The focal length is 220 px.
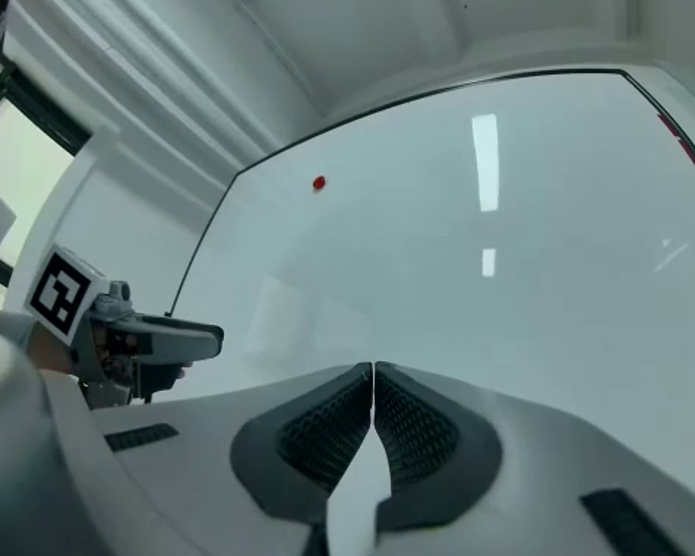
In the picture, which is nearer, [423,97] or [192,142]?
[423,97]

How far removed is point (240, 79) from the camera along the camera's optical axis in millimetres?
1216

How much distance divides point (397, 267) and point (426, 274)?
0.038 meters

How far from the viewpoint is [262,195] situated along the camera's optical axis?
56.2 centimetres

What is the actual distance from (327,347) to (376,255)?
0.429 ft

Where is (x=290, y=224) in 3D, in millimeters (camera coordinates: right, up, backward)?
(-113, 102, -422)

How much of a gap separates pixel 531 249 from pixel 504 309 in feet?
0.230

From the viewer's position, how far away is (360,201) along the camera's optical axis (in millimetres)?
339

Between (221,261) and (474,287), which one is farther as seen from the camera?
(221,261)

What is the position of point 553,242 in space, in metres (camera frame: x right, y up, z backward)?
(0.207, 0.031, -0.166)

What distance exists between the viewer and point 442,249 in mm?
234

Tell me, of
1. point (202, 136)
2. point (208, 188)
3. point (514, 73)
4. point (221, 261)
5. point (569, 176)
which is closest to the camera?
point (569, 176)

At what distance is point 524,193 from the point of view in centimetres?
19.7

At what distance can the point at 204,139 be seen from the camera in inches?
40.72

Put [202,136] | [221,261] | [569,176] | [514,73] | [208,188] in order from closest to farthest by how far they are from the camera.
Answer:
1. [569,176]
2. [514,73]
3. [221,261]
4. [202,136]
5. [208,188]

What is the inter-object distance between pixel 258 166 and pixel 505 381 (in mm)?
861

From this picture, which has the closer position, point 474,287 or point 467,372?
point 467,372

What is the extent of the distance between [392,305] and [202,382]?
419 mm

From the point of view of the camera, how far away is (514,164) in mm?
215

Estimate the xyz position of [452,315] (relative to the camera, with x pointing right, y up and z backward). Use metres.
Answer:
(0.103, -0.039, -0.204)

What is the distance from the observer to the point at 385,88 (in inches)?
59.85

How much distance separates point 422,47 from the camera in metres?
1.212

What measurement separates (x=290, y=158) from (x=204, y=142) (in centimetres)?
94.2
